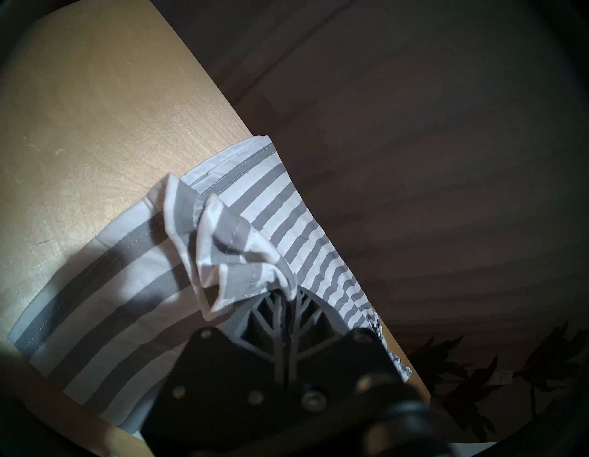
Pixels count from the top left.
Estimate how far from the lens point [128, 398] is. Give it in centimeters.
13.0
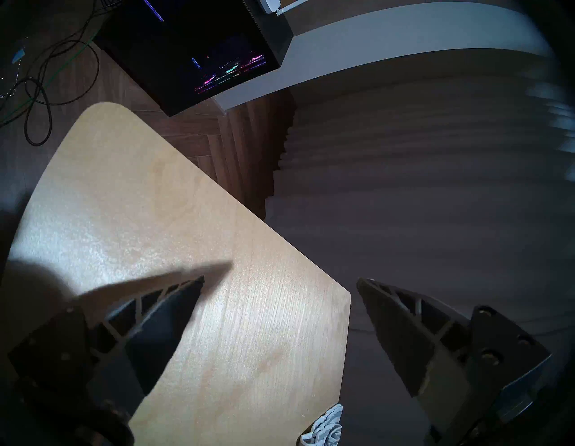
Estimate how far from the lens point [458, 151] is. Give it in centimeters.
110.9
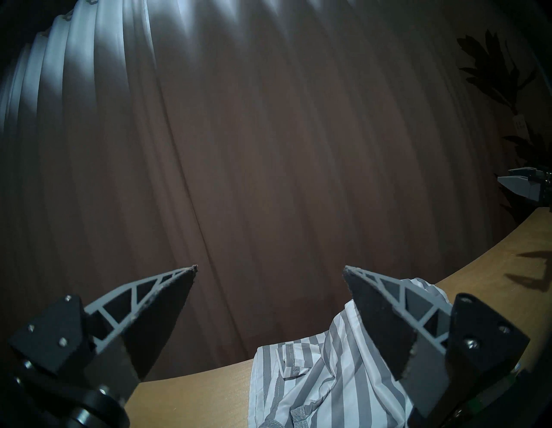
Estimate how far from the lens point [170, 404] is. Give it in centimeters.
28.7
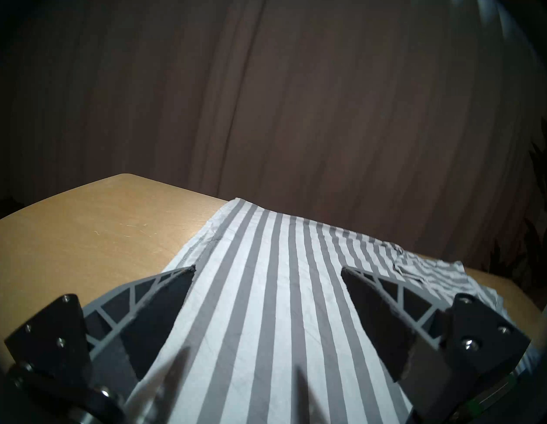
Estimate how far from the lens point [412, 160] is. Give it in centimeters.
90.6
